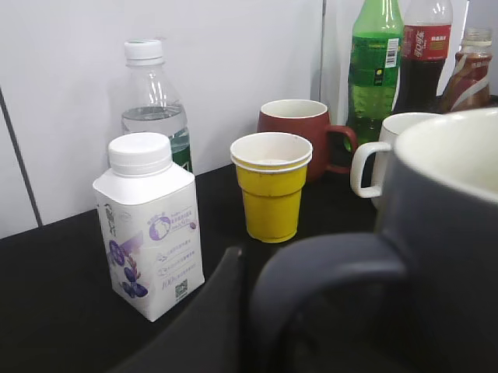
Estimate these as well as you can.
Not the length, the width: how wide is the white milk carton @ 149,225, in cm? 6.6 cm
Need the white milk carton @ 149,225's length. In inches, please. 4.9 in
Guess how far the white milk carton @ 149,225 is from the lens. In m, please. 0.241 m
